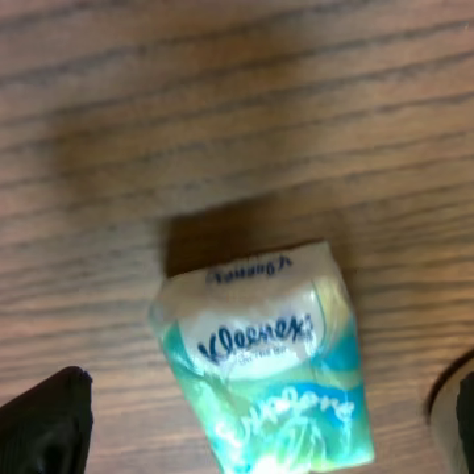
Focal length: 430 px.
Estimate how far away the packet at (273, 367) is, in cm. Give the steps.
True size ≈ 4.8 cm
Edges: (181, 387), (356, 350)
Size in pixels = √((356 - 181)² + (387 - 350)²) = 179 px
Distance from the camera = focal length × true size / size in pixels = 430 × 4.8 / 179 = 11.5 cm
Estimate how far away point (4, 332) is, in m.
0.131
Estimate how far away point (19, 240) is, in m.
0.119
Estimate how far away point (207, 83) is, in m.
0.108
